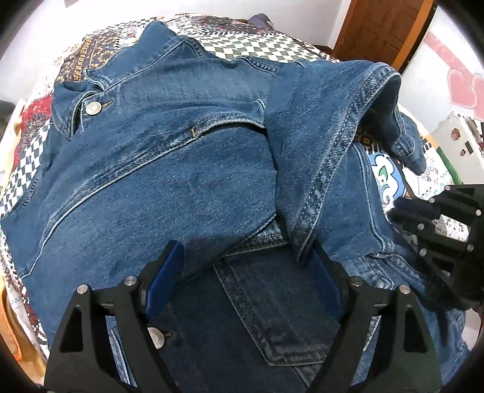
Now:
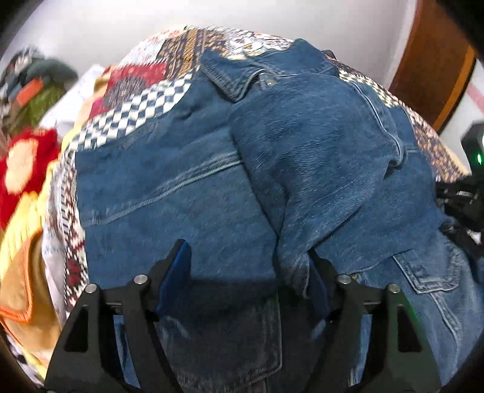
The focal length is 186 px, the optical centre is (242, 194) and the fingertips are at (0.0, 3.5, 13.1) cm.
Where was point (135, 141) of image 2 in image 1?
[27, 200]
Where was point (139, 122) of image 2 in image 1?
[32, 175]
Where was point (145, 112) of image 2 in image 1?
[34, 162]
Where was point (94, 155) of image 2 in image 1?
[10, 220]
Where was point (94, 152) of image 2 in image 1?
[9, 216]
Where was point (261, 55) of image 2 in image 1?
[106, 63]
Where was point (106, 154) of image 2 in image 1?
[15, 216]
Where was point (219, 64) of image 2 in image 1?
[60, 101]
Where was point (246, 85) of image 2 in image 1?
[72, 122]
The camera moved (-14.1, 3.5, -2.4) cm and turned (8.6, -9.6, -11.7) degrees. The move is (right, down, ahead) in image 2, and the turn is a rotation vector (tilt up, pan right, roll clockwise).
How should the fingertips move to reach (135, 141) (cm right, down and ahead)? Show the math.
In image 1: (27, 200)
Lens distortion: too large to triangulate
Depth by eye ≈ 20.6 cm
Right of the camera ≈ -14.0 cm
Down from the camera ≈ -7.0 cm
From the fingertips = (right, down, depth) − fingertips = (-14.0, -7.0, 20.6) − (0.0, 3.5, 13.1) = (-14.0, -10.5, 7.5) cm
Is that point where the fingertips would close? no
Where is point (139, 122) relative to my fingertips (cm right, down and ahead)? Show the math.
In image 1: (32, 175)
Lens distortion: too large to triangulate
Depth by eye ≈ 22.4 cm
Right of the camera ≈ -14.8 cm
Down from the camera ≈ -10.4 cm
From the fingertips = (right, down, depth) − fingertips = (-14.8, -10.4, 22.4) − (0.0, 3.5, 13.1) = (-14.8, -13.9, 9.3) cm
Is that point where the fingertips would close? no
